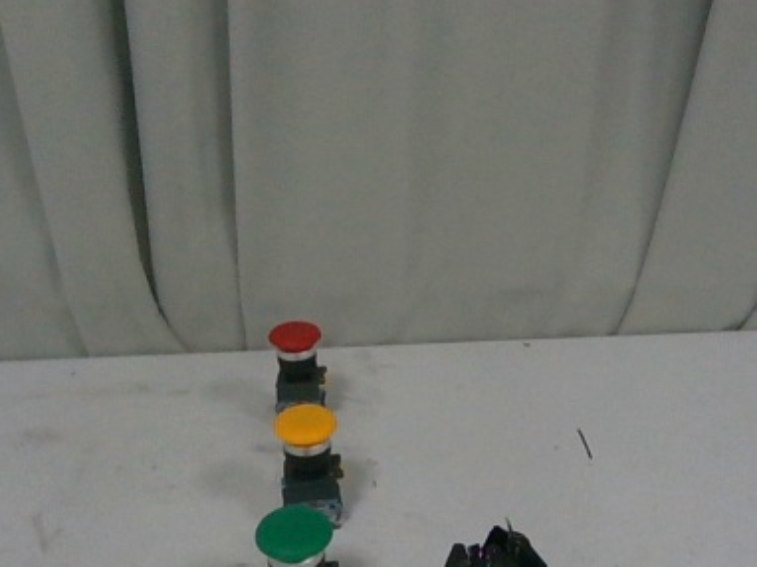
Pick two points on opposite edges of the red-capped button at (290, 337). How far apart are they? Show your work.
Real span ~ 3.7 cm
Opposite edges: (268, 337), (320, 337)
Apparent span = 320 - 268 = 52 px
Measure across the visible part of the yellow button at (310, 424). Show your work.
Real span ~ 3.6 cm
Opposite edges: (274, 424), (335, 424)
Apparent span = 335 - 274 = 61 px
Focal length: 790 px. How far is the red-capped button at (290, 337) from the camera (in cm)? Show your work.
Depth = focal length * real span / apparent span = 790 * 3.7 / 52 = 56.2 cm
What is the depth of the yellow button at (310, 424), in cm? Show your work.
Depth = focal length * real span / apparent span = 790 * 3.6 / 61 = 46.6 cm
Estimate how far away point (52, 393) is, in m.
0.652
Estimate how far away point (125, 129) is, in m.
0.579
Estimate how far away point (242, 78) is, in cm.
55.0
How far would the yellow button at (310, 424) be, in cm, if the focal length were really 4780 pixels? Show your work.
Depth = focal length * real span / apparent span = 4780 * 3.6 / 61 = 282.1 cm
